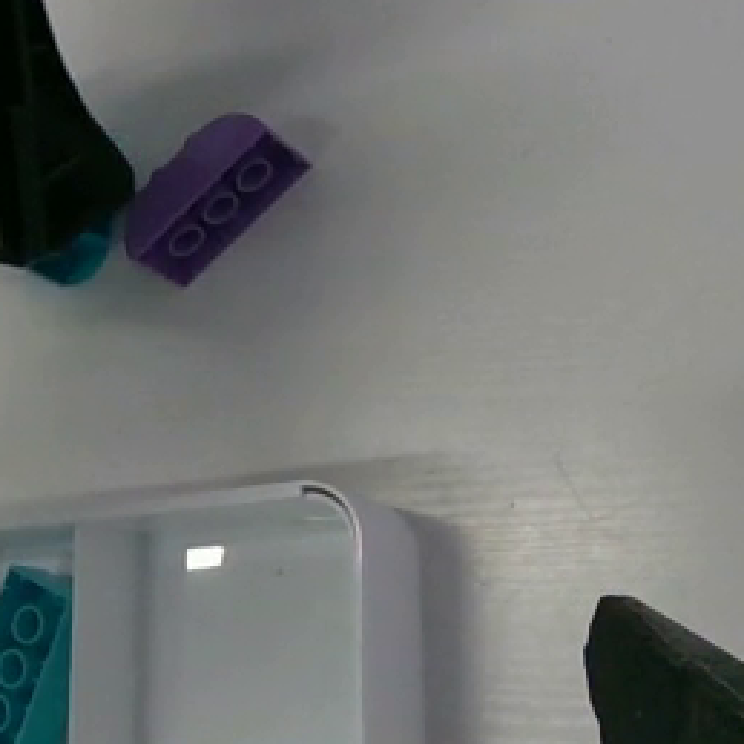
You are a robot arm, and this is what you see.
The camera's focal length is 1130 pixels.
For my lab report, what is the width of the purple brick at pixel (193, 211)?
roughly 0.035 meters
What's the real length of the purple brick at pixel (193, 211), longest dimension?
I'd guess 0.063 meters.
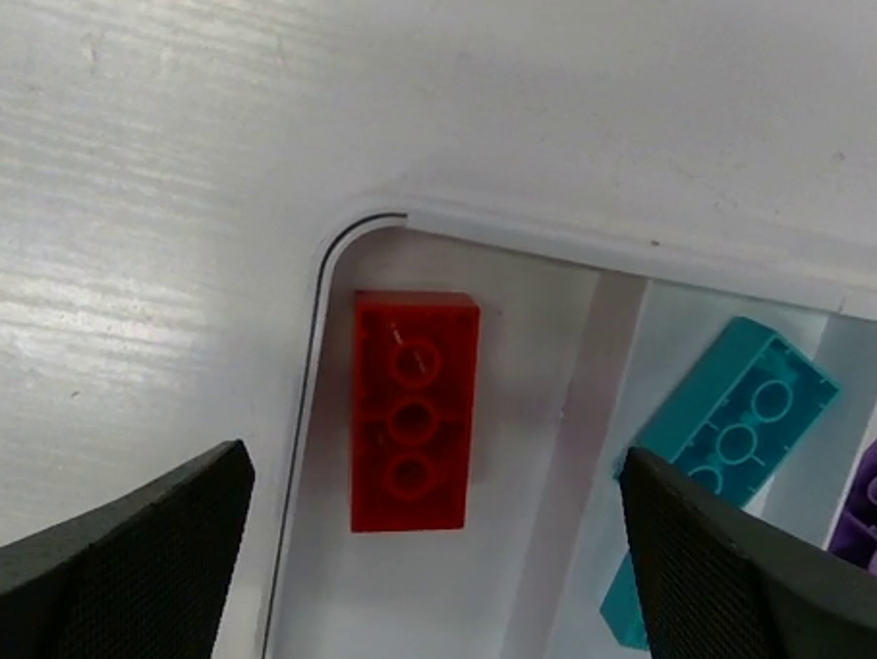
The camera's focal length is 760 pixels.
For my lab report, what is the width of the red studded lego?
roughly 0.031 meters
What's the real length of the red studded lego, longest dimension?
I'd guess 0.065 meters.
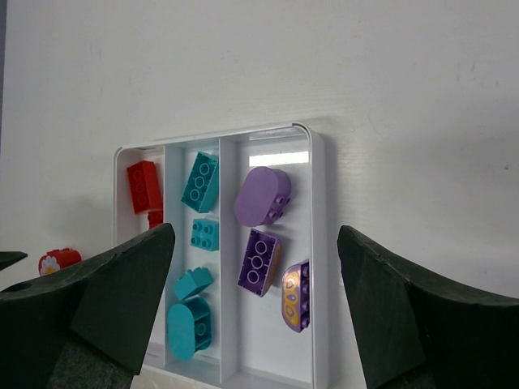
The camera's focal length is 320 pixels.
For my lab report, what is the width of the purple rounded lego at pixel (296, 277)?
roughly 0.025 meters
What's the real length of the purple rounded lego at pixel (296, 277), longest dimension?
I'd guess 0.060 meters.
